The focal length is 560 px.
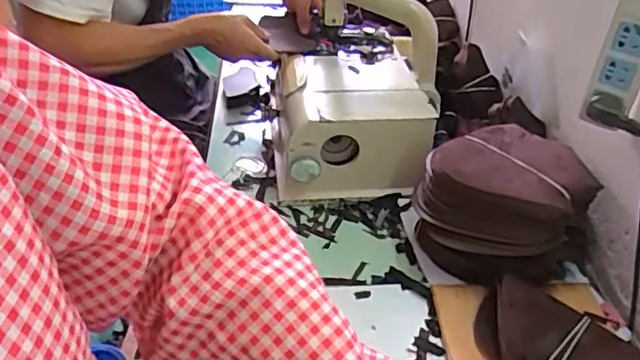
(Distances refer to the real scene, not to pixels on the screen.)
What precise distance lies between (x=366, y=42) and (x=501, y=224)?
1.541ft

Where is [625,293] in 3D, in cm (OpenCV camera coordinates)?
(37.8, 14.0, 69.2)

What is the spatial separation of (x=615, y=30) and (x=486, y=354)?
39.0 centimetres

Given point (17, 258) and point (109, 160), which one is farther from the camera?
point (109, 160)

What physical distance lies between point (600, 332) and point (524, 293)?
8.6cm

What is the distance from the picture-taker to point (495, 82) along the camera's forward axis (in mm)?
1009

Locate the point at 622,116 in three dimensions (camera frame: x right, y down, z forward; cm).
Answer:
(34.3, -7.2, 62.2)

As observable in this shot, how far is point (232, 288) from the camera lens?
0.31m

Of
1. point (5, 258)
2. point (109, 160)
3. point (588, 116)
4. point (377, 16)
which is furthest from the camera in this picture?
point (377, 16)

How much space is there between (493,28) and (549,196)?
71.4 cm

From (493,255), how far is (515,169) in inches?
4.51

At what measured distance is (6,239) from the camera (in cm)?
22.9

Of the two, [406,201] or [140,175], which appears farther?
[406,201]

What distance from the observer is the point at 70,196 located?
0.27 m

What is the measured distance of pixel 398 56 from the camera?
97.2cm

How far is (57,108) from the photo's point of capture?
282mm

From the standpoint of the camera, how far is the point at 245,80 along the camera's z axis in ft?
3.66

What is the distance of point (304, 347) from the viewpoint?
308 millimetres

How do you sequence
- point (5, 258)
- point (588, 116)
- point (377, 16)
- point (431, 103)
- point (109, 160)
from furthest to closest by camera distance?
point (377, 16) → point (431, 103) → point (588, 116) → point (109, 160) → point (5, 258)

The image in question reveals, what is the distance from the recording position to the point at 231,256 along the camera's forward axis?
1.062 ft

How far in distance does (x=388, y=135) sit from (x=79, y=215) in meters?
0.62

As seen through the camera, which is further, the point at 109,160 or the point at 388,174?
the point at 388,174

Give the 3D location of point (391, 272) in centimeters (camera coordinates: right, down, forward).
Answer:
(9.7, 12.3, 76.0)
